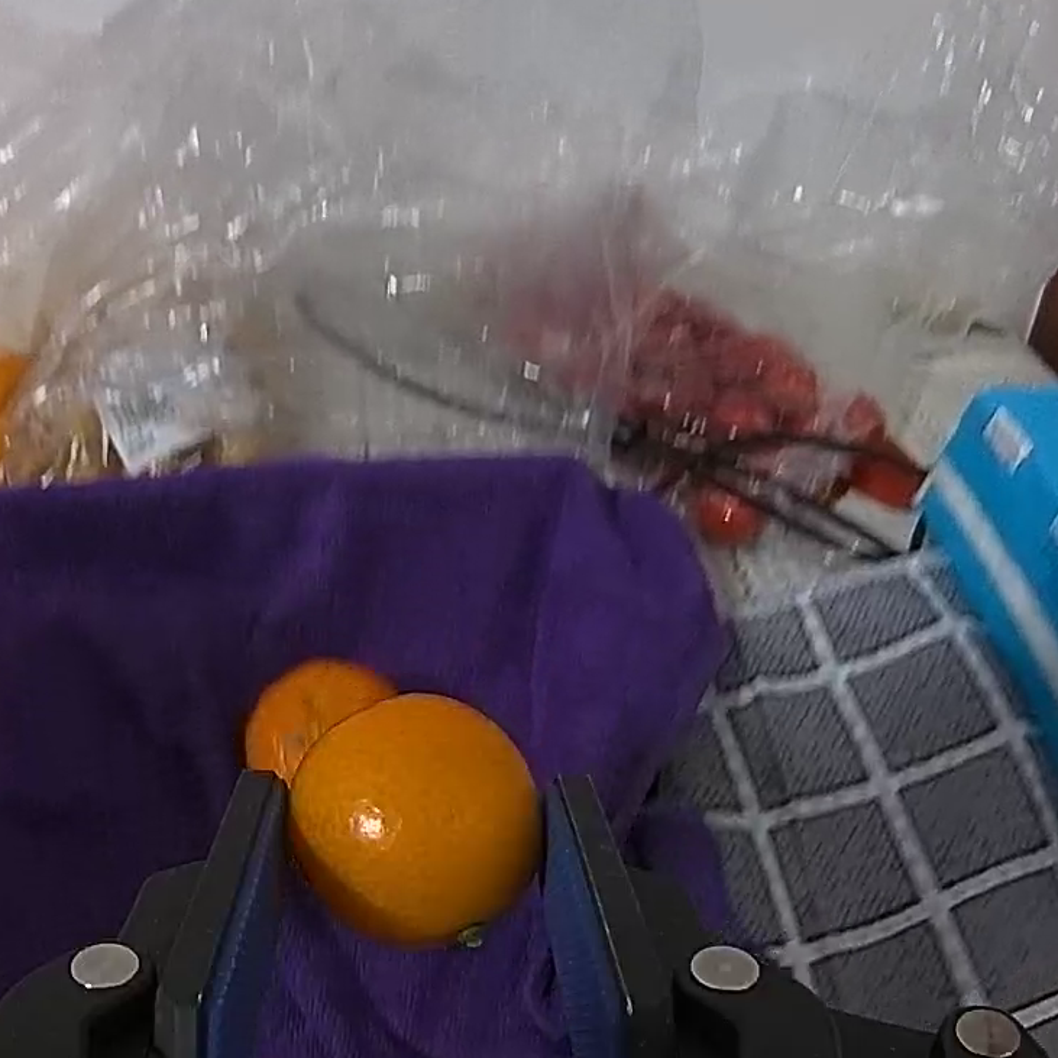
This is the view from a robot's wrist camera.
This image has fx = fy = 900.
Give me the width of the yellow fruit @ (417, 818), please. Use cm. 3.1cm
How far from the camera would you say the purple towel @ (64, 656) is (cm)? 26.1cm
